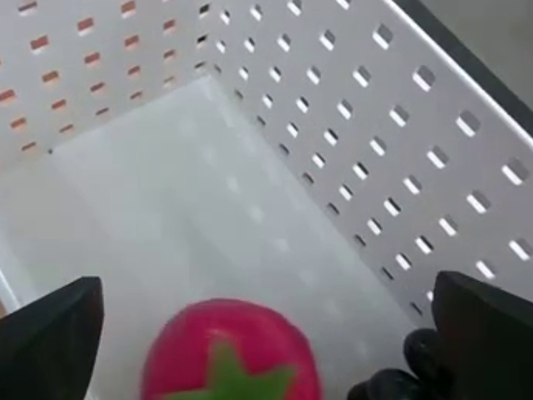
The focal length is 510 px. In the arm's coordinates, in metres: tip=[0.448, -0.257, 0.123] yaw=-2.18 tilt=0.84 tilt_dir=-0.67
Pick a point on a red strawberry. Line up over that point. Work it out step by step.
Red strawberry: pixel (231, 393)
Where the gripper would land: (258, 346)
Gap right in the picture ≈ -0.008 m
Gap up in the picture ≈ -0.013 m
Picture right, in the arm's axes = (cos(yaw), sin(yaw)) = (cos(-2.18), sin(-2.18)) = (-0.572, -0.820)
Picture up, in the arm's axes = (-sin(yaw), cos(yaw)) = (0.820, -0.572)
Move = gap right × picture right + gap up × picture up = -0.008 × (-0.572, -0.820) + (-0.013) × (0.820, -0.572) = (-0.006, 0.014) m
Target = tip + move = (0.448, -0.257) + (-0.006, 0.014) = (0.442, -0.243) m
Length of the move = √((-0.006)² + 0.014²) = 0.015 m
Already lined up (within 0.02 m)? 0.015 < 0.02, so yes
